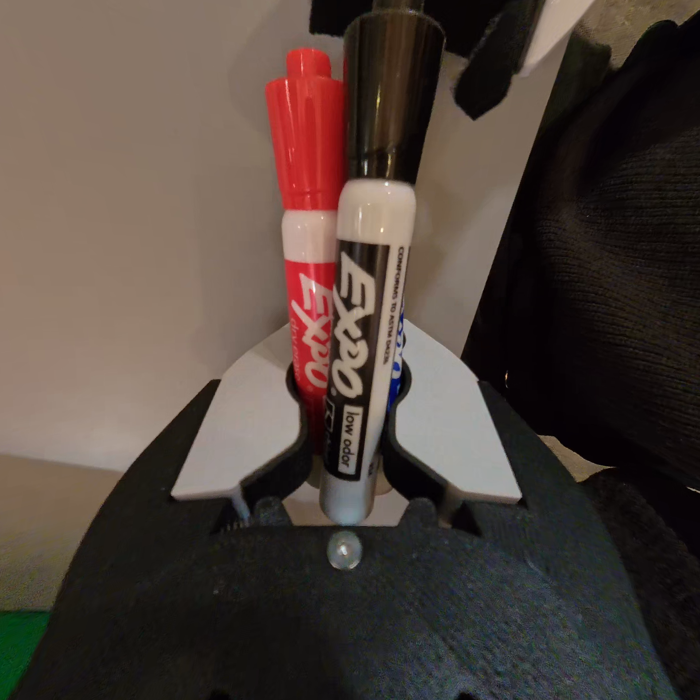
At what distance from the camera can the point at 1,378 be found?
0.14m

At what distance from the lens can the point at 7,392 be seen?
5.55 inches

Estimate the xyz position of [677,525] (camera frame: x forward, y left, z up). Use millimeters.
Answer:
(214, -239, -128)

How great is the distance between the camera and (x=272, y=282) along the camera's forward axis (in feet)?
0.57

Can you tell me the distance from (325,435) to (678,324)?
256 millimetres

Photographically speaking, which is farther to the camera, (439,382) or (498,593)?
(439,382)

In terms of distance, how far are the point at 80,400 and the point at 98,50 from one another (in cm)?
16.1

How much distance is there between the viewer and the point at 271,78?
15.2 centimetres

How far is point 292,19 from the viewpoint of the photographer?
0.15m

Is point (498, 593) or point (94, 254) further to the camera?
point (94, 254)

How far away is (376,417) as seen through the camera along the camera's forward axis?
7.9 cm

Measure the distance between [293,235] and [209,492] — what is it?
61mm

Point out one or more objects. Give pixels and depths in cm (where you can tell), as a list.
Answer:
- black marker [382,151]: 5.6 cm
- red marker [307,189]: 6.6 cm
- blue marker [397,363]

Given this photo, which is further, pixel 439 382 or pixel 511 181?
pixel 511 181

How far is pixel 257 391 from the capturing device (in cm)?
9.0

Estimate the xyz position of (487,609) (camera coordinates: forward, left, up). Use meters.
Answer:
(0.044, -0.020, -0.038)

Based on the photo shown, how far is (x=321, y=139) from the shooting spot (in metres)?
0.06

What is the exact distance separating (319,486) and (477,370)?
26.7 centimetres
